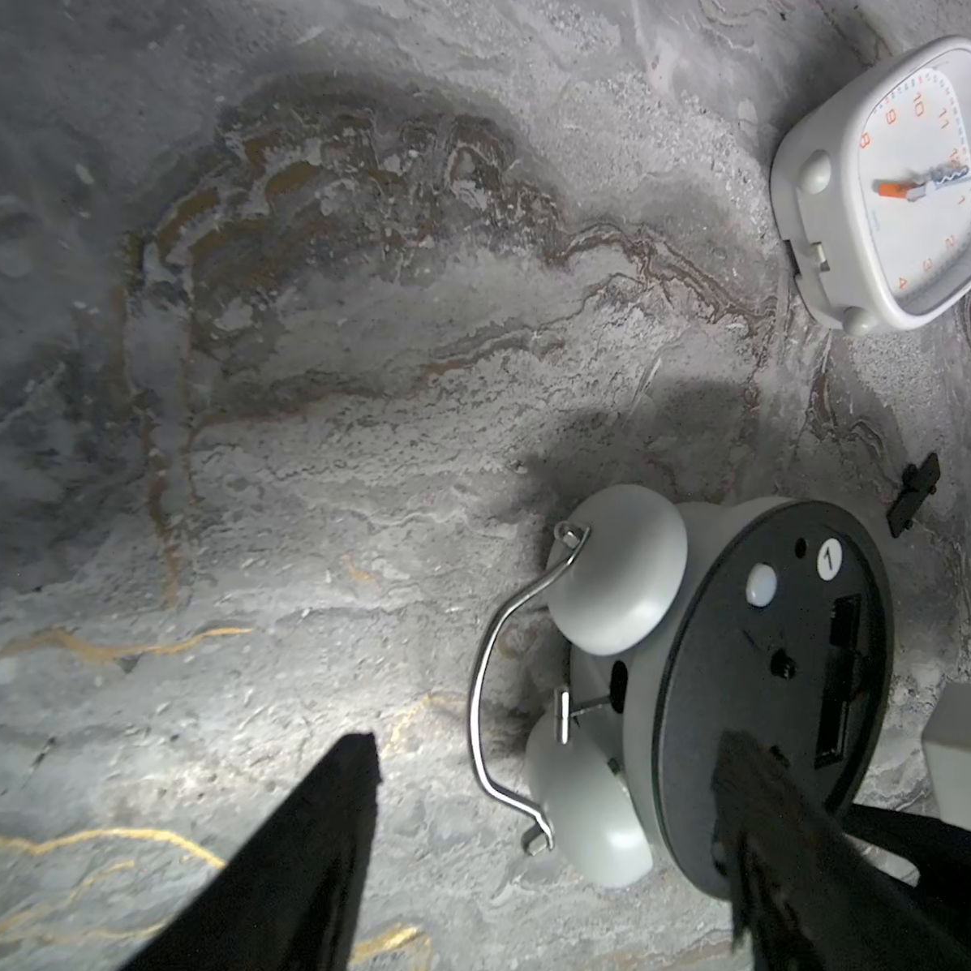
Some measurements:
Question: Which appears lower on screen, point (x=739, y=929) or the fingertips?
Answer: Point (x=739, y=929).

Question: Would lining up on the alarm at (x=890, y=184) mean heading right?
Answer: Yep.

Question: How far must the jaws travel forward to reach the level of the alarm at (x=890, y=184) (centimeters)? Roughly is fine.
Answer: 17 cm.

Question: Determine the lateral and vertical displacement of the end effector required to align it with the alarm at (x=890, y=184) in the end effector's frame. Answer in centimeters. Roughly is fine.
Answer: Right 13 cm / up 8 cm.

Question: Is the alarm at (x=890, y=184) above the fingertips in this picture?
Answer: Yep.

